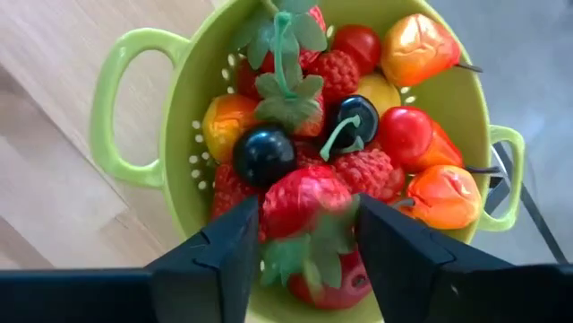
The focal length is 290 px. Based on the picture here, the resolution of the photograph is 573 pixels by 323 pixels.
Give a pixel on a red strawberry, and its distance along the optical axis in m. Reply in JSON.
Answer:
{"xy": [304, 202], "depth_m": 0.098}

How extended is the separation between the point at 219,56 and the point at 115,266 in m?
0.261

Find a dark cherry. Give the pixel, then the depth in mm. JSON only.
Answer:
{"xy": [356, 116], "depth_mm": 118}

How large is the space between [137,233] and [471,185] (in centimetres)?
28.9

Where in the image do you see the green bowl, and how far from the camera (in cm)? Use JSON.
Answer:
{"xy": [179, 116], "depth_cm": 11.2}

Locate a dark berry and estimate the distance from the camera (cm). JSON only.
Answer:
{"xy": [263, 155], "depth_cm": 10.8}

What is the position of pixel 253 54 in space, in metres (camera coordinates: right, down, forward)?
(-0.012, -0.041, 0.115)

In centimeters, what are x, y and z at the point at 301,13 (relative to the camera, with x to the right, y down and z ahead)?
(0.6, -5.3, 10.7)

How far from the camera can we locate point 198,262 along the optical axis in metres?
0.061

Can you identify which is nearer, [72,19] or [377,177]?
[377,177]

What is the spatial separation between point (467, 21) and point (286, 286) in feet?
6.254

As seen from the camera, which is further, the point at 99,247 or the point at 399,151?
the point at 99,247

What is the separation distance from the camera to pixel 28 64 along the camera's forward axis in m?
0.145

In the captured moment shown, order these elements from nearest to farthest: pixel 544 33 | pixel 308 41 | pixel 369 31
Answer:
pixel 308 41, pixel 369 31, pixel 544 33

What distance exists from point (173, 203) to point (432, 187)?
11.0 centimetres

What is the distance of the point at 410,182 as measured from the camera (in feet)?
0.448

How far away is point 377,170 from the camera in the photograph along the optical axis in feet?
0.387

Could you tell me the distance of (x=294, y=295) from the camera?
0.118m

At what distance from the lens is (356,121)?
0.117 m

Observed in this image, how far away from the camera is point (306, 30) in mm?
108

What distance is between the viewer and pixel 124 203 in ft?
0.944
